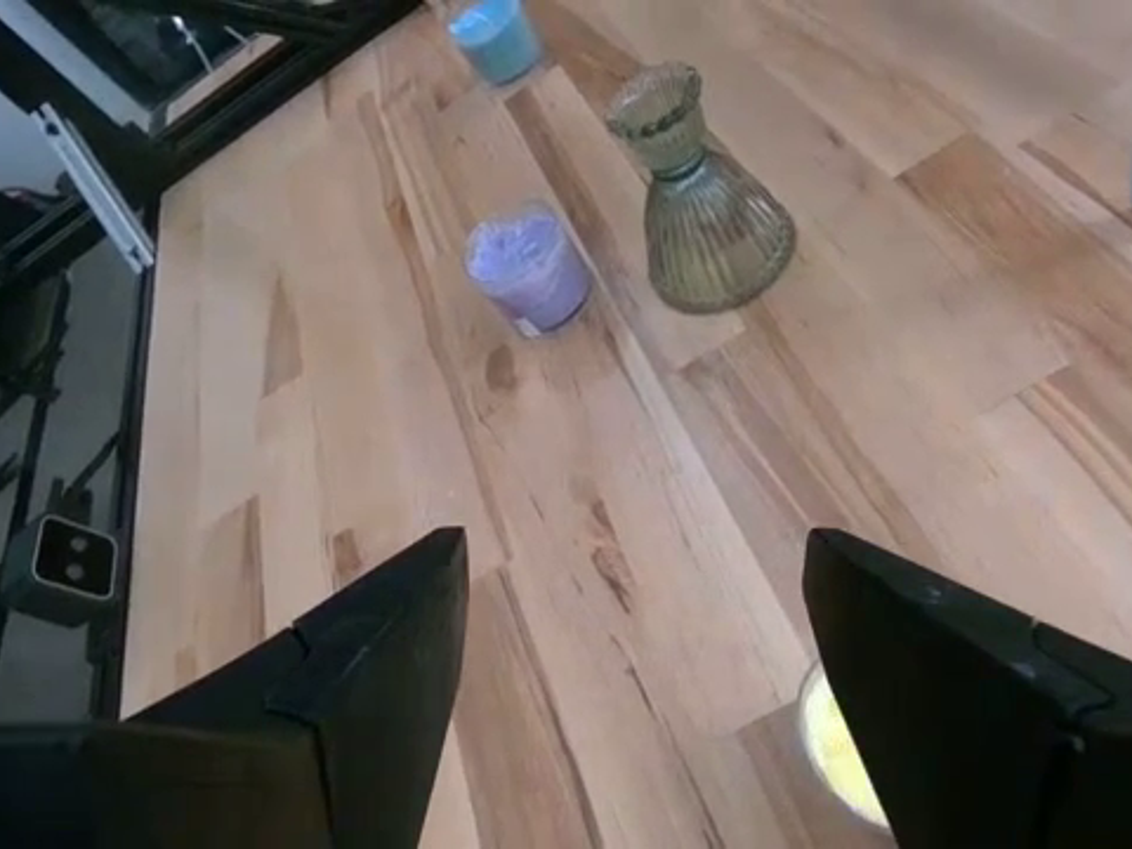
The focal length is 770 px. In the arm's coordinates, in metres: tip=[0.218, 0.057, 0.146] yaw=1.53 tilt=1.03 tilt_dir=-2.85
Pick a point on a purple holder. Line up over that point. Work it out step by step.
Purple holder: pixel (529, 274)
Spot straight below the gripper: (873, 755)
Offset right in the picture ≈ -0.103 m
Offset up in the picture ≈ 0.208 m
Picture right, in the arm's axes = (cos(yaw), sin(yaw)) = (cos(1.53), sin(1.53)) = (0.041, 0.999)
Picture up, in the arm's axes = (-sin(yaw), cos(yaw)) = (-0.999, 0.041)
Move = offset right × picture right + offset up × picture up = -0.103 × (0.041, 0.999) + 0.208 × (-0.999, 0.041) = (-0.212, -0.094) m
Target = tip + move = (0.218, 0.057) + (-0.212, -0.094) = (0.006, -0.037) m
Distance to move = √((-0.212)² + (-0.094)²) = 0.232 m
Already lined up (within 0.02 m)? 0.232 ≥ 0.02, so no
